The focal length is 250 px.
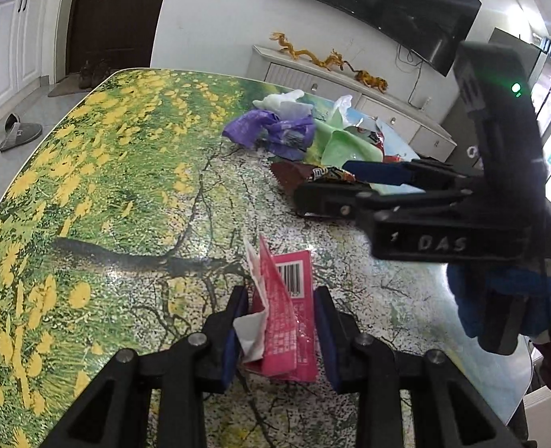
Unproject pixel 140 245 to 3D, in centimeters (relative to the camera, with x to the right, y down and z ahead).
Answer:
(-8.1, 1.2, 13.3)

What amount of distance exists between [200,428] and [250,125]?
0.221 meters

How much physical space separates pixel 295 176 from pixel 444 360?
6.08 inches

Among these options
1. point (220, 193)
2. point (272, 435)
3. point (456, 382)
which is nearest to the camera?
point (456, 382)

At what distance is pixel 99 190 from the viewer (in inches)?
5.77

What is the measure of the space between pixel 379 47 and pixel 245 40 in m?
0.902

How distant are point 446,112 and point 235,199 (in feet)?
8.296

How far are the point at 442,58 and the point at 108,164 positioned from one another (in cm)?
217.4

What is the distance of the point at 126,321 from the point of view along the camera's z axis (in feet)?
0.334

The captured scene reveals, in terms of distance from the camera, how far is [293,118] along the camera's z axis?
22.2 centimetres

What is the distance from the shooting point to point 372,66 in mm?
1371

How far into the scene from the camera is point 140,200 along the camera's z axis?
0.506ft

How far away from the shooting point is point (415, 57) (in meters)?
1.314

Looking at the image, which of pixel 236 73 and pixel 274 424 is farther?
pixel 236 73

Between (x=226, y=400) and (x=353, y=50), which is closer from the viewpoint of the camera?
(x=226, y=400)

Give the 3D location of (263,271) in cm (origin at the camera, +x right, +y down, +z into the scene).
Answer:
(-0.6, 2.2, 11.4)

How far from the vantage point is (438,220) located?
0.085m

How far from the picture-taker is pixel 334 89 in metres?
1.206

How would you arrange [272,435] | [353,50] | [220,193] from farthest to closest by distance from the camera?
[353,50], [220,193], [272,435]

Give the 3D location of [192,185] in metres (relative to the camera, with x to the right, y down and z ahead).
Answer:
(-0.063, -0.030, 0.179)

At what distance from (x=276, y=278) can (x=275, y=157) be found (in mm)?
158

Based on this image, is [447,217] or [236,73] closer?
[447,217]

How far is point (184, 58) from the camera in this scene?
3.760 ft
